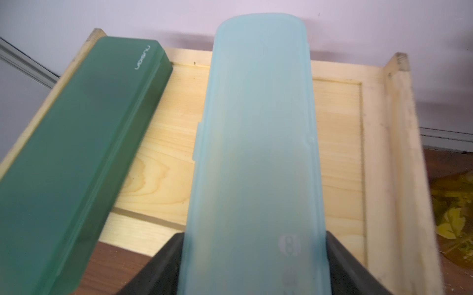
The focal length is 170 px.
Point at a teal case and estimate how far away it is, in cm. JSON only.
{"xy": [253, 249], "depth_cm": 9.0}
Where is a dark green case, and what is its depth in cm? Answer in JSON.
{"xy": [61, 181], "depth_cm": 11.8}
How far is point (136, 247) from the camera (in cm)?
11.8
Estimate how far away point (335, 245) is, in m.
0.079
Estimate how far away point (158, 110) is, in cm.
16.2
